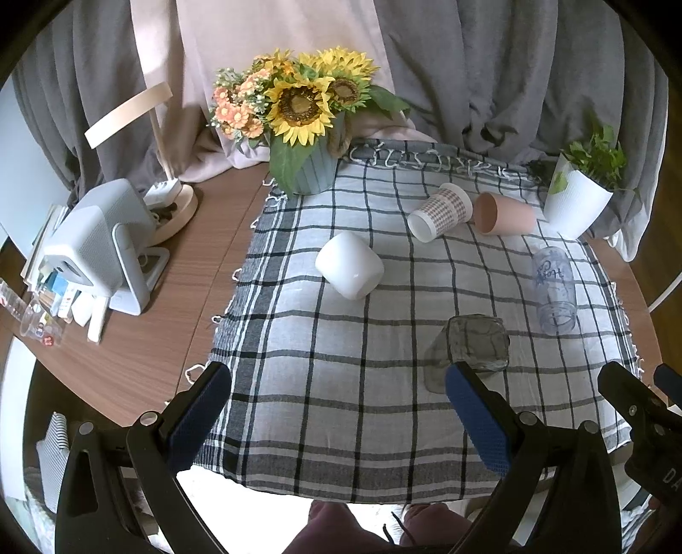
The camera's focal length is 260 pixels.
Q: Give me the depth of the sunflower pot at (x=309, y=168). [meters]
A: Approximately 0.42m
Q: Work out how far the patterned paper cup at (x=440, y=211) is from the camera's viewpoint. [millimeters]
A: Approximately 353mm
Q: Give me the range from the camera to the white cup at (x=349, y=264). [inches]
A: Approximately 12in
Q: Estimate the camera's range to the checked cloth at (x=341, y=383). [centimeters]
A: Approximately 28cm
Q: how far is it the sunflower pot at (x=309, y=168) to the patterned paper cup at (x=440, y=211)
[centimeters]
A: Approximately 23cm
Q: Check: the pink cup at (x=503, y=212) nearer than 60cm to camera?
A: Yes
